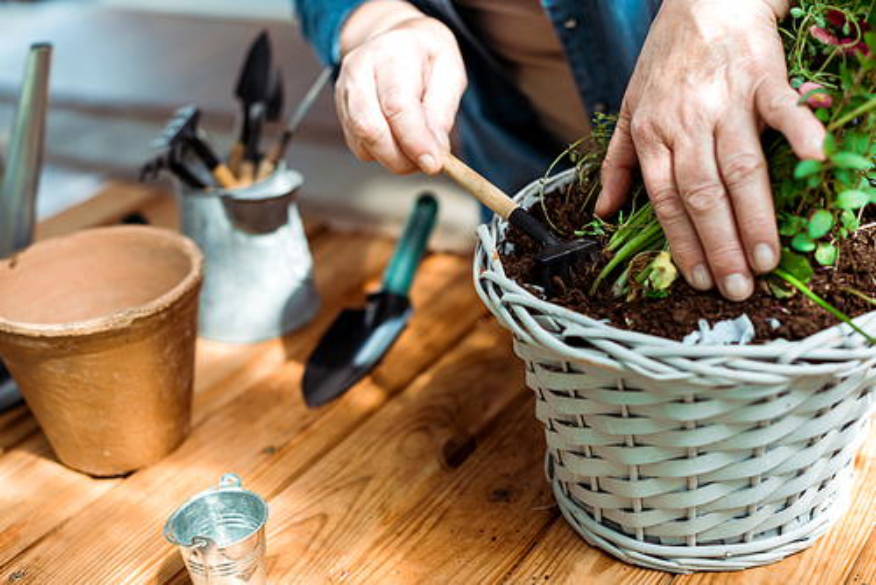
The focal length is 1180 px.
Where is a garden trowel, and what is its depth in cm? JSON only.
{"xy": [370, 319], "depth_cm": 112.2}
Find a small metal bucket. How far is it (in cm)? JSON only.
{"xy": [251, 258], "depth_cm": 112.6}
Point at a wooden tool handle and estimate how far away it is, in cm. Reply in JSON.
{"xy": [479, 186], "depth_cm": 87.7}
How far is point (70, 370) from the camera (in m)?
0.915
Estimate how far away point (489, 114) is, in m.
1.255
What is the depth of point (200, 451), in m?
1.000
